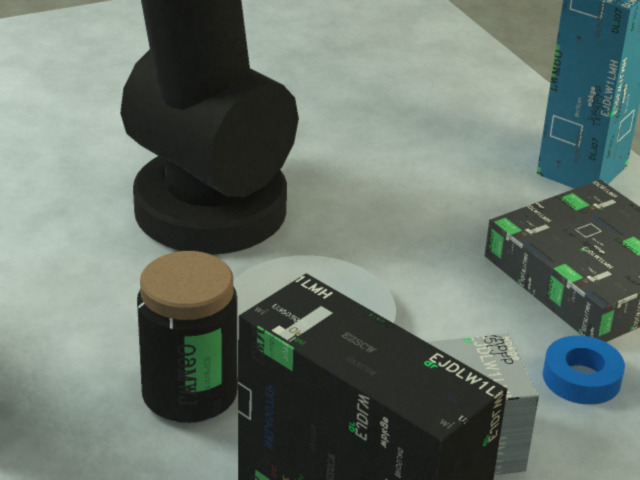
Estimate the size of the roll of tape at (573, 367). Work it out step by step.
Actual span ~ 6.3 cm
Endpoints: (544, 361), (622, 378)
Span in pixels = sqrt((622 - 544)**2 + (378 - 361)**2) = 80 px
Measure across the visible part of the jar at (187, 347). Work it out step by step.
Actual span ~ 13.1 cm
Endpoints: (187, 251), (187, 422)
Span in pixels = 422 - 251 = 171 px
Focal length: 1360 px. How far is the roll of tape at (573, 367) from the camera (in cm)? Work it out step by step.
Depth = focal length * actual span / span in pixels = 1360 * 6.3 / 80 = 107.1 cm
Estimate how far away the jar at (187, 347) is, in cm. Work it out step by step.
Depth = focal length * actual span / span in pixels = 1360 * 13.1 / 171 = 104.2 cm
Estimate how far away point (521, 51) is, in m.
2.96
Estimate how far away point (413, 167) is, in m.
1.37
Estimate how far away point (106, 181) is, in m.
1.33
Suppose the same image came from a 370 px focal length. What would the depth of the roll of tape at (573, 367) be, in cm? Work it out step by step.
Depth = focal length * actual span / span in pixels = 370 * 6.3 / 80 = 29.1 cm
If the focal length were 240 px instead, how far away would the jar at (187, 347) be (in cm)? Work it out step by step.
Depth = focal length * actual span / span in pixels = 240 * 13.1 / 171 = 18.4 cm
